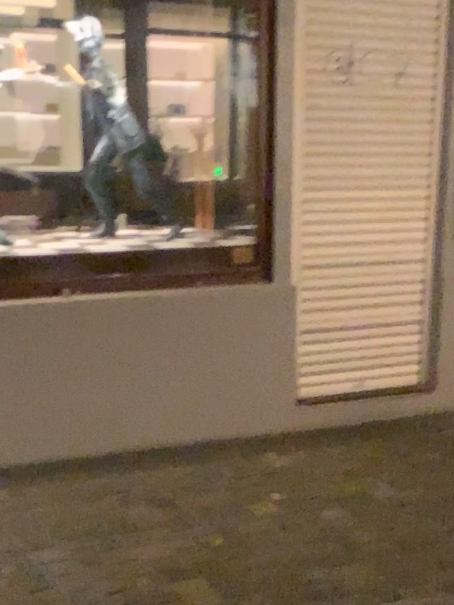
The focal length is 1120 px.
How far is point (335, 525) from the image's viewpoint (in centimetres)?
387

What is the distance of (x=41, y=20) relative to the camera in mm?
4612

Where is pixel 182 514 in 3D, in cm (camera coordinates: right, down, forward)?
(-16, 75, 392)

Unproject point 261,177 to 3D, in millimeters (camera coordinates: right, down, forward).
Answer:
(149, -526, 4808)

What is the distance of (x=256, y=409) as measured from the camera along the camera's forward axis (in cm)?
485

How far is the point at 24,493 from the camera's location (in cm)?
408

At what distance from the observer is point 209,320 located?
185 inches

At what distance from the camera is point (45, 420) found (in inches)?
174

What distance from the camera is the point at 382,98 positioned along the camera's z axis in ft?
16.6

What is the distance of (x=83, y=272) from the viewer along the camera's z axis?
179 inches

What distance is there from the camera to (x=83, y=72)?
471 cm
